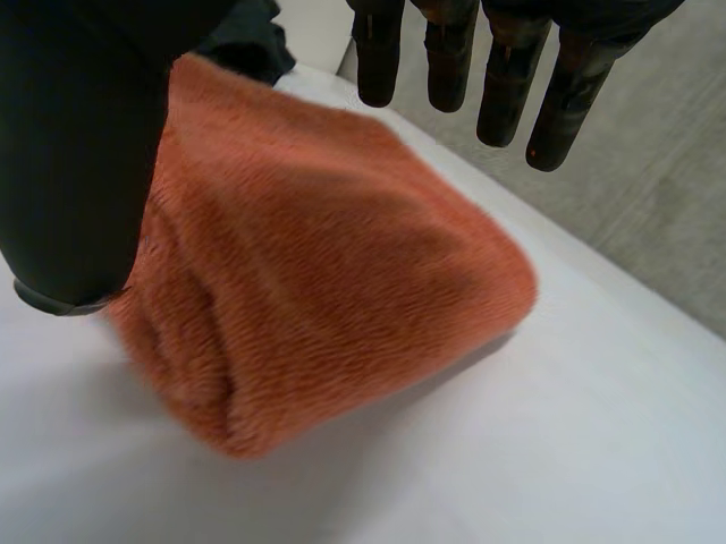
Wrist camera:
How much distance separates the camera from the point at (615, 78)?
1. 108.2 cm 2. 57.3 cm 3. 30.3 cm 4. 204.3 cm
2
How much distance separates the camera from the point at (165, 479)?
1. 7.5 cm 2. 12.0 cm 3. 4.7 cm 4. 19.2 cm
2
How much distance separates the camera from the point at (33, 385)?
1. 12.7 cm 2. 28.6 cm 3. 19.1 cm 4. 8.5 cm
1
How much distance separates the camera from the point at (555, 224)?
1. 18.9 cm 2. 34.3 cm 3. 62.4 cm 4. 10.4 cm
3
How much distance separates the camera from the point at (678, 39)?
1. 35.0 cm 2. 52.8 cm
2
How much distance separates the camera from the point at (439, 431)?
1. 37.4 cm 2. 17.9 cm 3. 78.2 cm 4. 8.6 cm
2
